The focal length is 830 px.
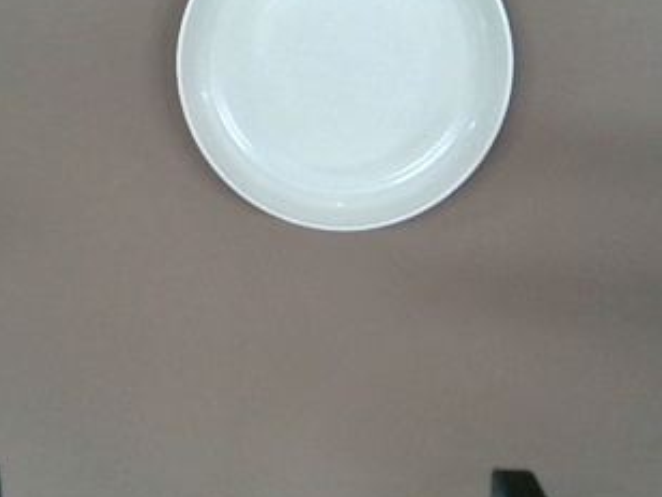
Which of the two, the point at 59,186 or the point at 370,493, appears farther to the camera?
the point at 370,493

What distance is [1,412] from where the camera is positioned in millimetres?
614

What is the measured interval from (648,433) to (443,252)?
0.662ft

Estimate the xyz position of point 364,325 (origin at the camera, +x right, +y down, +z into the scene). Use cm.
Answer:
(2.2, 5.2, 57.8)

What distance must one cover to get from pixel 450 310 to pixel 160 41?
0.261m

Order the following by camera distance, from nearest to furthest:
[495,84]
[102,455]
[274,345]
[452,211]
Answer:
1. [495,84]
2. [452,211]
3. [274,345]
4. [102,455]

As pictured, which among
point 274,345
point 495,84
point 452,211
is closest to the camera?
point 495,84

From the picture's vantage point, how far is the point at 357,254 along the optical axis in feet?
1.831

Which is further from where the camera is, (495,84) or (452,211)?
(452,211)

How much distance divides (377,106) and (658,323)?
9.58 inches

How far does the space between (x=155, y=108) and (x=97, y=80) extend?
0.041 m

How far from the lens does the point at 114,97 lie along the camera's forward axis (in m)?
0.522

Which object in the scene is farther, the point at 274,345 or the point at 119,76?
the point at 274,345

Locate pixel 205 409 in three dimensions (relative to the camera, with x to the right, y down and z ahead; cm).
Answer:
(-9.1, 11.5, 60.7)

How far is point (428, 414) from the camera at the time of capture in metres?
0.602

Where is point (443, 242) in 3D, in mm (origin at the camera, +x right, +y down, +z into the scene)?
(74, -5, 553)

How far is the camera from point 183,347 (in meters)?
0.589

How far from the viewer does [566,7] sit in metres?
0.494

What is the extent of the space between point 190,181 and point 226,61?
86 mm

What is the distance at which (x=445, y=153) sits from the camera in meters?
0.518

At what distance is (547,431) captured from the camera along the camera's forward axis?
604 millimetres

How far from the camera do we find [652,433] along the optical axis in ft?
1.976

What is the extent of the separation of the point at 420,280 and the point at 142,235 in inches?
7.42
